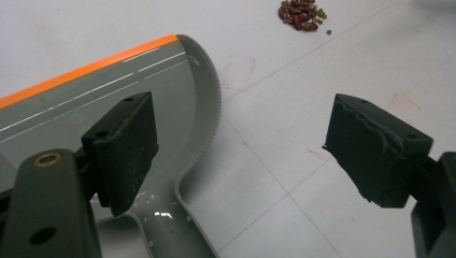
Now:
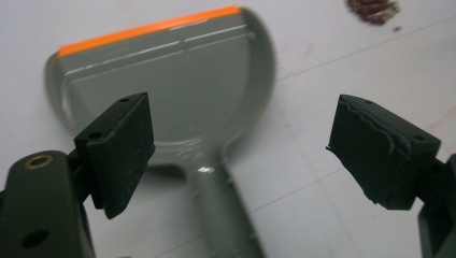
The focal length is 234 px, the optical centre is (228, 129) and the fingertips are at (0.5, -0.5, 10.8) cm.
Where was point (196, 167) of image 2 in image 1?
[149, 213]
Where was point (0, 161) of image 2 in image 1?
out of view
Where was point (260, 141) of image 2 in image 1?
[220, 166]
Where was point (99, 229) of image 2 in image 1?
out of view
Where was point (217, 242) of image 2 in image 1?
out of view
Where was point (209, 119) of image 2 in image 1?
[159, 156]
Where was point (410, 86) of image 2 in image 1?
[353, 82]
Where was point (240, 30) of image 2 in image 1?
[183, 56]
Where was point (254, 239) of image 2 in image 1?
out of view
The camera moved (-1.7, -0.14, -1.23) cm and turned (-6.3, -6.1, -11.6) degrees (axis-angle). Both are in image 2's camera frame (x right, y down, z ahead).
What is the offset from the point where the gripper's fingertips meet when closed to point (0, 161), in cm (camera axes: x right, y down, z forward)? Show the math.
Same point in image 1: out of view, so can't triangulate
Depth by eye ~ 17.1 cm
Right of the camera ~ -16.8 cm
Down from the camera ~ 2.4 cm
Offset = (right, down, depth) - fingertips = (-16.8, 2.4, 17.1) - (0.5, -0.5, 10.8) = (-17.3, 2.9, 6.3) cm
Would closing now pinch that exact spot? no
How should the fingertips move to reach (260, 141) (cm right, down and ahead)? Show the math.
Same point in image 1: (220, 166)
Lens distortion: small
Without the rotation = (220, 166) rotated by (6.3, 6.1, 11.6) degrees = (240, 140)
Parallax in x = 240 - 260 = -20 px
Pixels from centre = 240 - 228 = 12 px
Depth = (focal length * move right - pixels from centre * move ahead) / parallax = (234 * (-1.7) - 12 * (-1.23)) / (-20) = (-397.8 - (-14.76)) / (-20) = -383.04 / (-20) = 19.2 cm
Right of the camera = (x - centre x) * depth / focal length = (260 - 228) * 19.2 / 234 = 2.6 cm
Down from the camera = (y - centre y) * depth / focal length = (141 - 129) * 19.2 / 234 = 1.0 cm
Offset = (right, down, depth) - fingertips = (2.6, 1.0, 19.2) - (0.5, -0.5, 10.8) = (2.1, 1.5, 8.4) cm
Would closing now pinch that exact spot? no
